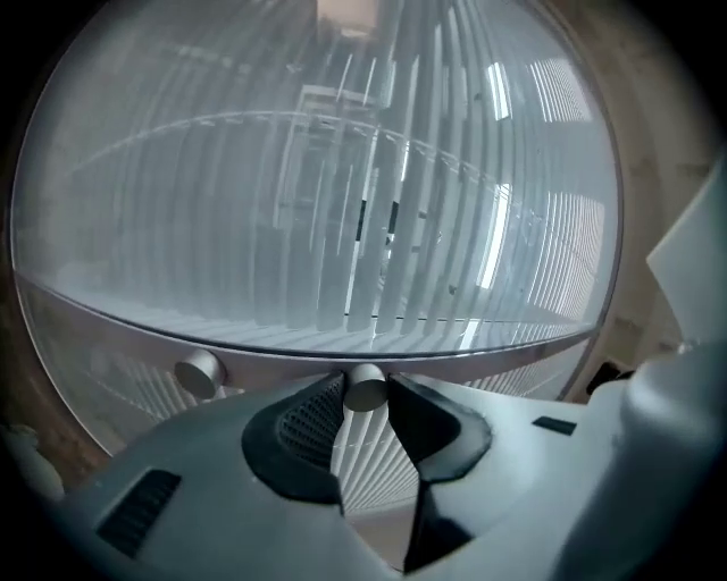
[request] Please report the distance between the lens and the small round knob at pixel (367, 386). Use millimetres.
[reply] 96
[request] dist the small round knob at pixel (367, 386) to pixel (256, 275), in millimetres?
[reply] 104
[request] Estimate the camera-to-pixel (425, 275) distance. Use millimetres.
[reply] 138
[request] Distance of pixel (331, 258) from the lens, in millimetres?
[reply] 117
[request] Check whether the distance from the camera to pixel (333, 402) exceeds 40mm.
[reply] yes
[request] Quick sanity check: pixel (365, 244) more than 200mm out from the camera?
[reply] no
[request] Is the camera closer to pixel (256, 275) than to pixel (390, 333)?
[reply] yes
